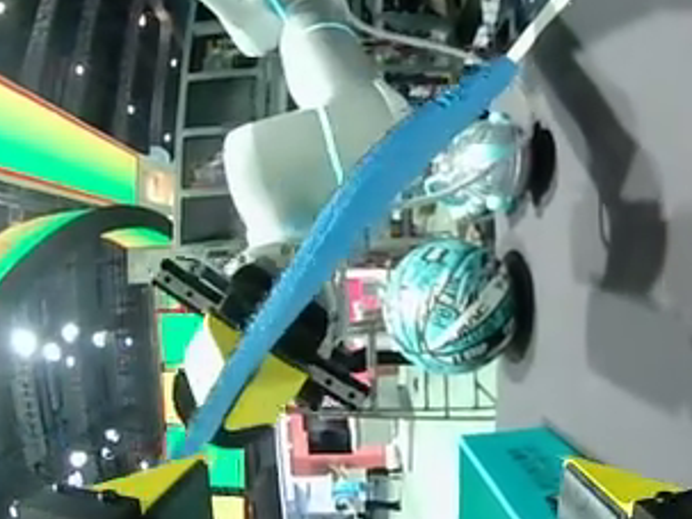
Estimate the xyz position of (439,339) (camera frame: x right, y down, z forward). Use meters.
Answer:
(0.143, 0.123, 0.727)

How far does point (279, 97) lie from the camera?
2.344 metres

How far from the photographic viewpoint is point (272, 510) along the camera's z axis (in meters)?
6.128

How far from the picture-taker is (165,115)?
661.5cm

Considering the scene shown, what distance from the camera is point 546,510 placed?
0.405 meters

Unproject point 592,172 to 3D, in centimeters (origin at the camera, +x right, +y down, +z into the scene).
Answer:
(29.4, -11.0, 52.4)

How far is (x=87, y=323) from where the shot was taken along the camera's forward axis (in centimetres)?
565.2

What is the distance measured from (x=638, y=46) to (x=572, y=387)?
0.436 m

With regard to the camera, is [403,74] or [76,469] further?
[76,469]

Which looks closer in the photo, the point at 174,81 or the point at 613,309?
the point at 613,309

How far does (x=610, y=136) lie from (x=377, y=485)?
6.885m

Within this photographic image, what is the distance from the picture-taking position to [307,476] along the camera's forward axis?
6.371 metres

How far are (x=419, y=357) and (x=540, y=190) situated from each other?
33.0cm

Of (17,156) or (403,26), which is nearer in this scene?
(403,26)

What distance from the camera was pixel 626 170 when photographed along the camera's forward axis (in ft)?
1.469

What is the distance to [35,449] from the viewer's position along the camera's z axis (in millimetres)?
4516

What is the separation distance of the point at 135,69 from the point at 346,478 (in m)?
6.653

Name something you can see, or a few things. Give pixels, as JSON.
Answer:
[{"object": "insole", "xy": [357, 213]}]
